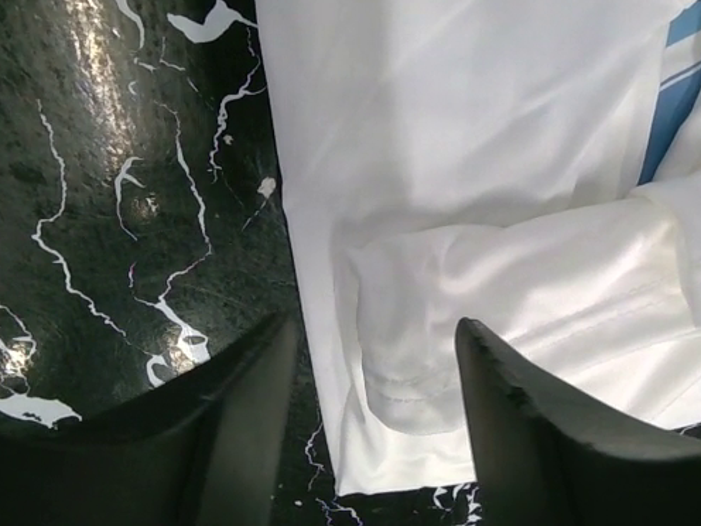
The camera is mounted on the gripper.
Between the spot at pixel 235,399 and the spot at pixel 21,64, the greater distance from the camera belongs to the spot at pixel 21,64.
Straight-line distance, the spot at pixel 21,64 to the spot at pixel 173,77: 3.5cm.
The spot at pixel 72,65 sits 13.8cm from the camera.
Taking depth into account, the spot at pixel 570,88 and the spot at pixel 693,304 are 7.1cm apart.
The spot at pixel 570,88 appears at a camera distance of 15.4cm.
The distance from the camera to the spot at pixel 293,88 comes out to 14.4cm.
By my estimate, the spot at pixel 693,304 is 14.9cm from the camera.
